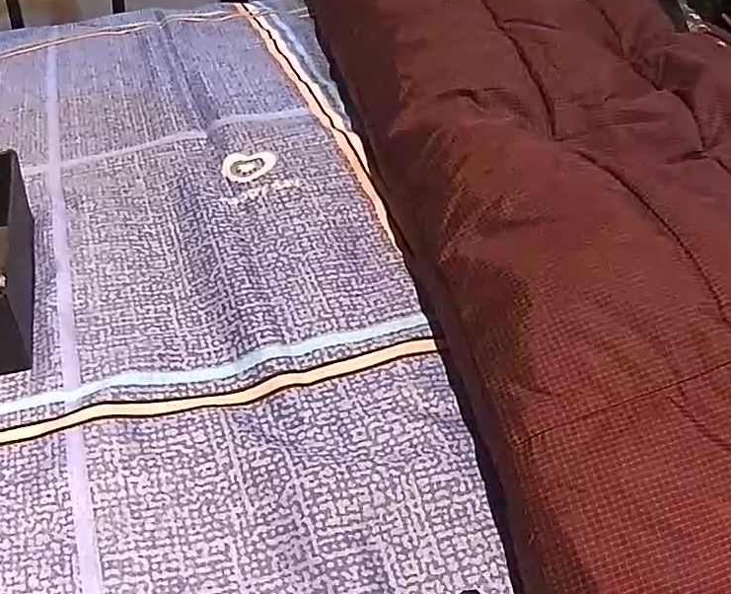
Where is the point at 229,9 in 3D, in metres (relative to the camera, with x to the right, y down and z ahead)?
(-0.090, -0.230, 0.434)

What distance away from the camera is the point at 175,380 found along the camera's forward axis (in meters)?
0.208

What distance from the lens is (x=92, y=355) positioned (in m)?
0.208

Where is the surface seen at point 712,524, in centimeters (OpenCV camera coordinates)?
(9.9, 5.3, 13.9)

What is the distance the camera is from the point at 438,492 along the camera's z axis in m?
0.182

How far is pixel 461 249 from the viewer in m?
0.220

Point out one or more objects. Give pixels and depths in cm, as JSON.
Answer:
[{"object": "maroon quilt", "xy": [651, 262], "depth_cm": 19.1}]

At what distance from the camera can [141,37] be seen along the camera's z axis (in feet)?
1.251

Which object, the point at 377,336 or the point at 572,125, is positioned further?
the point at 572,125

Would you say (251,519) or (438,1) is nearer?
(251,519)

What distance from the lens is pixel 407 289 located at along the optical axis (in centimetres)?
24.7

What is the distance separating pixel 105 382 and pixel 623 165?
0.218 metres

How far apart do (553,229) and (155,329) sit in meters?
0.153

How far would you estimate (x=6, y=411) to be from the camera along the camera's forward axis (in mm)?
184

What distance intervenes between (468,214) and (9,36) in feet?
1.235

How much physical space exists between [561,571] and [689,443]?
0.052 meters

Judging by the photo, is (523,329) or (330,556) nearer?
(330,556)

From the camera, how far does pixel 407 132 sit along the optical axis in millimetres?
258
